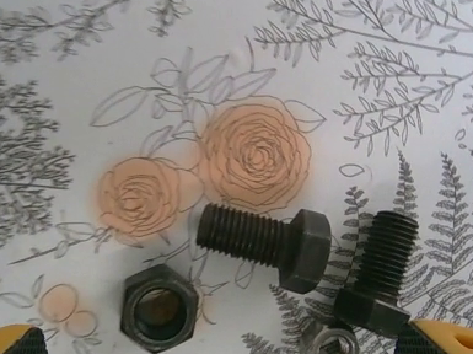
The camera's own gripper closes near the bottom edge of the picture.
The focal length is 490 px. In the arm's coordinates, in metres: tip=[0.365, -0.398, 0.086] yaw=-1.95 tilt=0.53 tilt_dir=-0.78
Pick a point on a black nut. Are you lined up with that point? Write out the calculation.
Black nut: at (159, 310)
Going straight down, the gripper lands at: (180, 286)
Error right in the picture ≈ -0.006 m
Error up in the picture ≈ -0.010 m
Picture right, in the arm's axes = (cos(yaw), sin(yaw)) = (cos(-1.95), sin(-1.95)) = (-0.370, -0.929)
Picture up, in the arm's axes = (-sin(yaw), cos(yaw)) = (0.929, -0.370)
Move = error right · picture right + error up · picture up = -0.006 · (-0.370, -0.929) + (-0.010) · (0.929, -0.370) = (-0.007, 0.009) m
Goal = tip + move = (0.365, -0.398) + (-0.007, 0.009) = (0.358, -0.389) m
Distance to move = √((-0.007)² + 0.009²) = 0.011 m
Lined up (within 0.02 m)? 0.011 < 0.02, so yes
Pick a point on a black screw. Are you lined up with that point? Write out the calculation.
Black screw: at (263, 241)
Going straight down, the gripper lands at: (180, 286)
Error right in the picture ≈ 0.025 m
Error up in the picture ≈ 0.013 m
Picture right, in the arm's axes = (cos(yaw), sin(yaw)) = (cos(-1.95), sin(-1.95)) = (-0.370, -0.929)
Picture up, in the arm's axes = (-sin(yaw), cos(yaw)) = (0.929, -0.370)
Move = error right · picture right + error up · picture up = 0.025 · (-0.370, -0.929) + 0.013 · (0.929, -0.370) = (0.003, -0.028) m
Goal = tip + move = (0.365, -0.398) + (0.003, -0.028) = (0.368, -0.426) m
Distance to move = √(0.003² + (-0.028)²) = 0.028 m
Lined up (within 0.02 m)? 0.028 ≥ 0.02, so no
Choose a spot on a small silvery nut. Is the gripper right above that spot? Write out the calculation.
Small silvery nut: at (329, 353)
Going straight down, the gripper lands at: (180, 286)
Error right in the picture ≈ 0.054 m
Error up in the picture ≈ -0.030 m
Picture right, in the arm's axes = (cos(yaw), sin(yaw)) = (cos(-1.95), sin(-1.95)) = (-0.370, -0.929)
Picture up, in the arm's axes = (-sin(yaw), cos(yaw)) = (0.929, -0.370)
Move = error right · picture right + error up · picture up = 0.054 · (-0.370, -0.929) + (-0.030) · (0.929, -0.370) = (-0.048, -0.039) m
Goal = tip + move = (0.365, -0.398) + (-0.048, -0.039) = (0.317, -0.437) m
Distance to move = √((-0.048)² + (-0.039)²) = 0.062 m
Lined up (within 0.02 m)? 0.062 ≥ 0.02, so no
